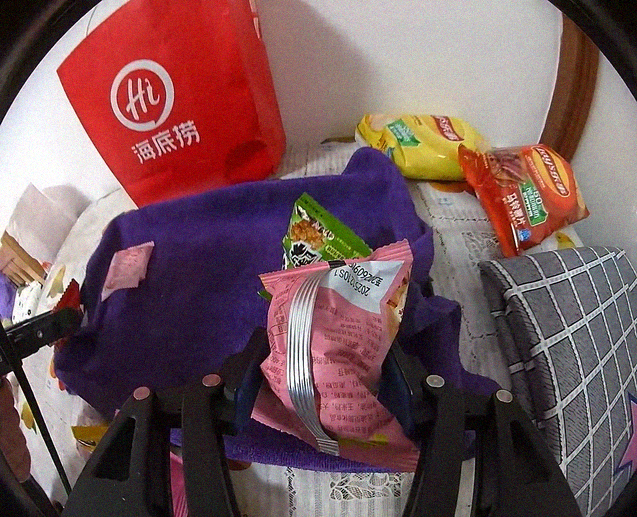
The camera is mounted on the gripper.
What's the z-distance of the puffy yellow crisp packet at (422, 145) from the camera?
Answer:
Approximately 210 millimeters.
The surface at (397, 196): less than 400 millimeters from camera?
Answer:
Yep.
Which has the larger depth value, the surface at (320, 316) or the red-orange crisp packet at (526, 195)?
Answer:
The red-orange crisp packet at (526, 195).
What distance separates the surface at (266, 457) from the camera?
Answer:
Approximately 92 millimeters.
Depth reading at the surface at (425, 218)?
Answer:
Approximately 211 millimeters.
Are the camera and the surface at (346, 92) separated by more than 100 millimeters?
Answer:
Yep.
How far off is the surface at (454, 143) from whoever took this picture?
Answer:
Approximately 219 millimeters.
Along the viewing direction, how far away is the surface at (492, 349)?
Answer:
Approximately 136 millimeters.
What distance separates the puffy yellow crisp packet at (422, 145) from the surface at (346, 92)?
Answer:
Approximately 145 millimeters.
